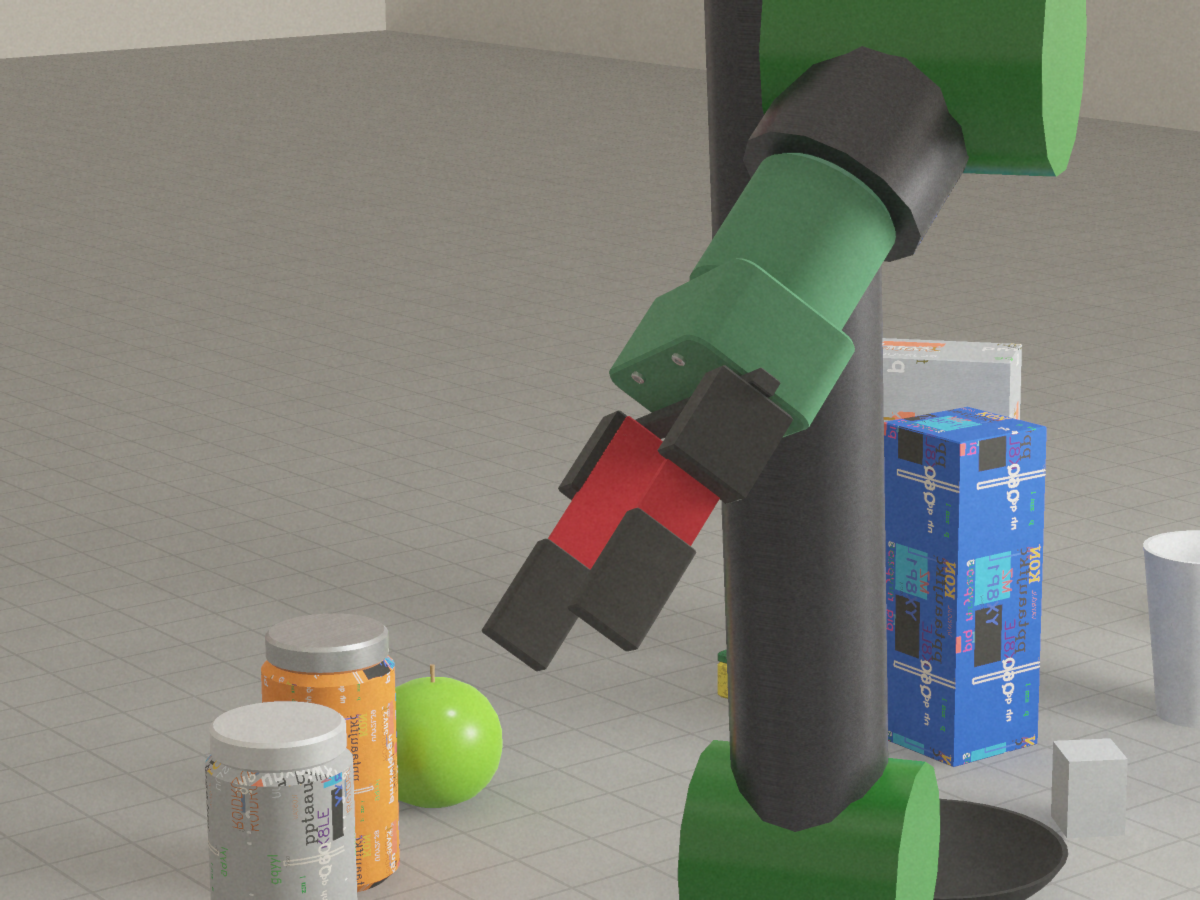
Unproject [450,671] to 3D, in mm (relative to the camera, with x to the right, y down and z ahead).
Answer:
(-99, 146, 1882)

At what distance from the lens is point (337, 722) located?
4.530 ft

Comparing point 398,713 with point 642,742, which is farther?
point 642,742

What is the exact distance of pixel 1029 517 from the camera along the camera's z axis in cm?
169.1

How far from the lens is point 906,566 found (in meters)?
1.702

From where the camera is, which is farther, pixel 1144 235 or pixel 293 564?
pixel 1144 235

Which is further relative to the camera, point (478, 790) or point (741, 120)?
point (478, 790)

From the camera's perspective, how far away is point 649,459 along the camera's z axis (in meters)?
0.968

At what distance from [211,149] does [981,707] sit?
2.936m

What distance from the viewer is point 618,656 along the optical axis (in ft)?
6.266

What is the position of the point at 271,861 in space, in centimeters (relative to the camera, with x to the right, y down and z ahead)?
(-15.7, 19.6, 136.1)

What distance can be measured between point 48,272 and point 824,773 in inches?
91.45

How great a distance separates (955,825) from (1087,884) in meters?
0.080

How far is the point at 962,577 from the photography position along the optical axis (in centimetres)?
166.8

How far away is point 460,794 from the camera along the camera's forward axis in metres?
1.615

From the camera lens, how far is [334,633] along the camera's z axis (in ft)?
4.926

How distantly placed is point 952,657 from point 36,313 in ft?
5.534
